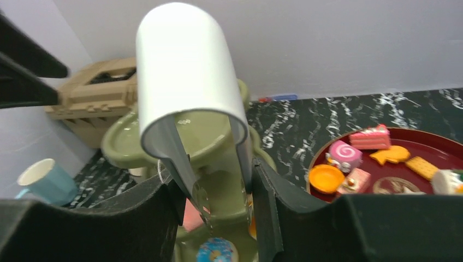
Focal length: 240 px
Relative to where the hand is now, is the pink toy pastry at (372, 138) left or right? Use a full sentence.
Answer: For alignment with the pink toy pastry at (372, 138), the direction of travel is right.
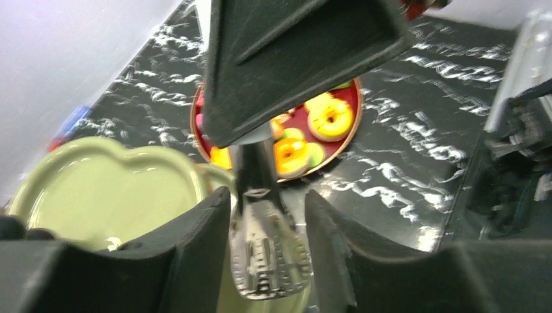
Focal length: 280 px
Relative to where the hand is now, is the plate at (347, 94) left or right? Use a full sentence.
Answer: For alignment with the plate at (347, 94), the direction of travel is right.
